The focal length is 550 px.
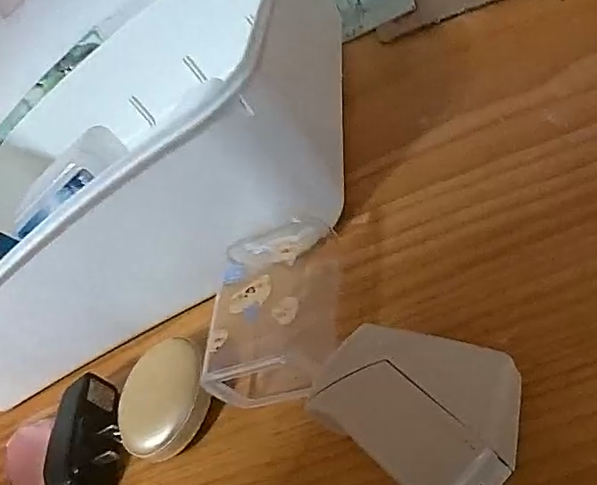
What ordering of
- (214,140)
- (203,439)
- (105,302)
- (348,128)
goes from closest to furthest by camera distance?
(214,140) < (203,439) < (105,302) < (348,128)

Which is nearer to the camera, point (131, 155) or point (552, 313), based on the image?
point (552, 313)

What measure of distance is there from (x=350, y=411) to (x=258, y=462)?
2.33 inches

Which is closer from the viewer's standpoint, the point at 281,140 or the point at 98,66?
the point at 281,140

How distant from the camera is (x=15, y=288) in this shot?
23.8 centimetres

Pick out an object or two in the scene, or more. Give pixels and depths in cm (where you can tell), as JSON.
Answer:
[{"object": "grey wedge-shaped case", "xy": [432, 417], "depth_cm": 13.3}, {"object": "clear plastic box", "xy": [275, 310]}]

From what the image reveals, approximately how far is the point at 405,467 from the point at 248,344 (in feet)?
0.242

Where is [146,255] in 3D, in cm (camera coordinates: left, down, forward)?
(6.5, 0.3, 22.8)

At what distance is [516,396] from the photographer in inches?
5.32

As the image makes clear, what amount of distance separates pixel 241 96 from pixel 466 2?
197 millimetres

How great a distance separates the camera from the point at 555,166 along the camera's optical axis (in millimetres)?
192

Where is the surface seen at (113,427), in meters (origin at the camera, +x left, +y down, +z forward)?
(0.087, 0.076, 0.229)

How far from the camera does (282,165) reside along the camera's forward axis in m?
0.203

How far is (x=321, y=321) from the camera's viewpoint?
185mm

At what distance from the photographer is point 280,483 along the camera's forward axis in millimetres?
177

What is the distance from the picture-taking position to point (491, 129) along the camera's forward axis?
0.223 meters

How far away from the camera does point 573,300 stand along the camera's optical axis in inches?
6.08

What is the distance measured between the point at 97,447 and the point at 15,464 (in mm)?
89
